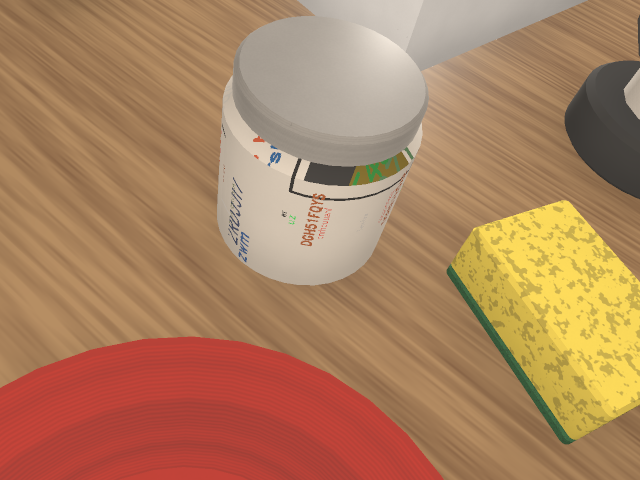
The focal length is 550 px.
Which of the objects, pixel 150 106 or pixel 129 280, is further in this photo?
pixel 150 106

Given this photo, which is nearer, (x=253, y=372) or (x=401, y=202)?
(x=253, y=372)

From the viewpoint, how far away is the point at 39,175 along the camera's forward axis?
11.05 inches

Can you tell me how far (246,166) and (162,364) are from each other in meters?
0.085

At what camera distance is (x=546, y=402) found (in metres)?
0.246

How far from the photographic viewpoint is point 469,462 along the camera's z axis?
23.2 centimetres

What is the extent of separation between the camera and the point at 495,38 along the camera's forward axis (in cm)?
43.9

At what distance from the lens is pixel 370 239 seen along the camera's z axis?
10.00 inches

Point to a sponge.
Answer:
(557, 314)

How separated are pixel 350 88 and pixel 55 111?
18.7 centimetres

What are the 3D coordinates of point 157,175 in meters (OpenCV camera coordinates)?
(-0.086, -0.034, 0.295)

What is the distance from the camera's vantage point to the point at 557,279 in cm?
25.1

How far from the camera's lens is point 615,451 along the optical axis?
0.247 meters

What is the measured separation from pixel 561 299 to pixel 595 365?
31mm

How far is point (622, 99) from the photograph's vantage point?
35.7 cm

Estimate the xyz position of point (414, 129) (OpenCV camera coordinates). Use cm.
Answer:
(3.6, -4.2, 21.1)

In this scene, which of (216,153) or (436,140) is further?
(436,140)

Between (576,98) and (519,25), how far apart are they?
4.33 inches
